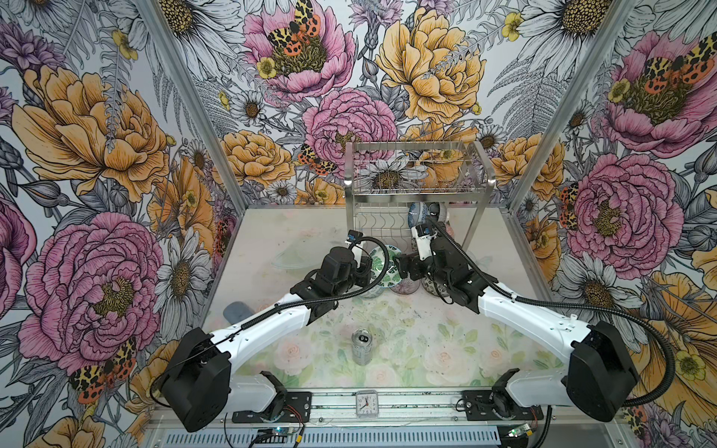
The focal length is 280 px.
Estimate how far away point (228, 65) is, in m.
0.834
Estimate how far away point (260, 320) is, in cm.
49.9
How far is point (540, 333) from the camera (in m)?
0.488
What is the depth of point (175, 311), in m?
0.829
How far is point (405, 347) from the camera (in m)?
0.860
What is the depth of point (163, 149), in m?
0.782
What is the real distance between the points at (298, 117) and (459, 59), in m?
0.530
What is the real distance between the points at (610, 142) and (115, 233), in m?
1.270
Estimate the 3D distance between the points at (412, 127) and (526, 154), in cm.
46.9
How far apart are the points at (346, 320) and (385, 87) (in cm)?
75.1
